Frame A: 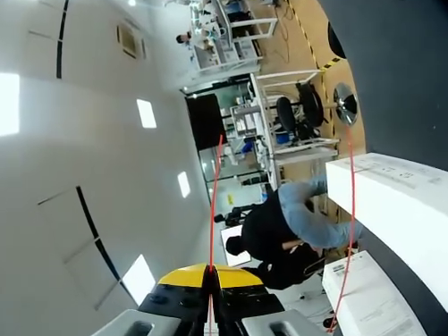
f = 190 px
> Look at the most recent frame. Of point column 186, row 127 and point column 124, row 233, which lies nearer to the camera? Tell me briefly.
That's point column 124, row 233.
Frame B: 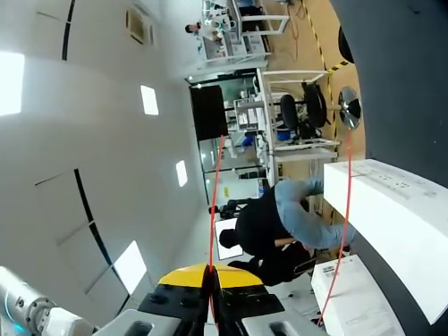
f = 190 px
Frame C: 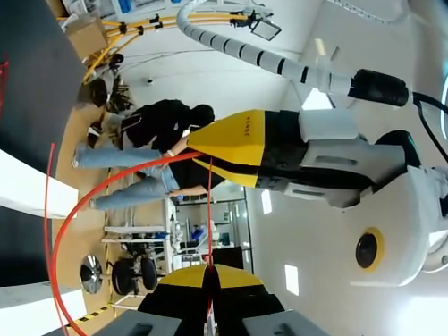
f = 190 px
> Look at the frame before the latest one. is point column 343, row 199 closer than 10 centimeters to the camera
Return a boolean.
False
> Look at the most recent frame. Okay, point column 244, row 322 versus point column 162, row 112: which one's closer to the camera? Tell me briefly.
Point column 244, row 322 is closer to the camera.
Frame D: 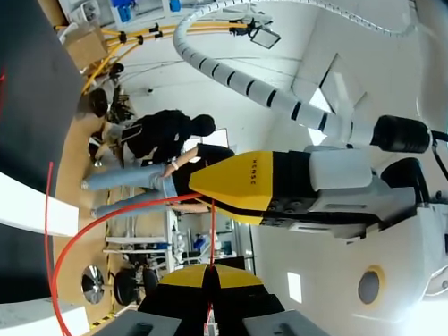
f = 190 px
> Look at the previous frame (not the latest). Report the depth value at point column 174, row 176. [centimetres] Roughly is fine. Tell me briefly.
Point column 174, row 176 sits about 138 centimeters away.
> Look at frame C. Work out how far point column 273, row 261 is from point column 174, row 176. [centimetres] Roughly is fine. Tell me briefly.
I'd say 381 centimeters.
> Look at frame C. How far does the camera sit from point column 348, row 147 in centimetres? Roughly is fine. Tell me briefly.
Around 8 centimeters.
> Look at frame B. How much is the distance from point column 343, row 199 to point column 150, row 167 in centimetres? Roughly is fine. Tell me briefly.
~333 centimeters
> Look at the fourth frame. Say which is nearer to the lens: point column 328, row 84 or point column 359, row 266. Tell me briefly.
Point column 359, row 266 is the nearer one.
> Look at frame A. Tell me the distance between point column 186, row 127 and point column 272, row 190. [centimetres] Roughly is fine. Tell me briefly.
About 428 centimeters.
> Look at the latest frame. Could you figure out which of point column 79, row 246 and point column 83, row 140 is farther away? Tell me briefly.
Point column 83, row 140, I'd say.
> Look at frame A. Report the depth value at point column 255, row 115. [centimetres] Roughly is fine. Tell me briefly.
It's about 186 centimeters away.
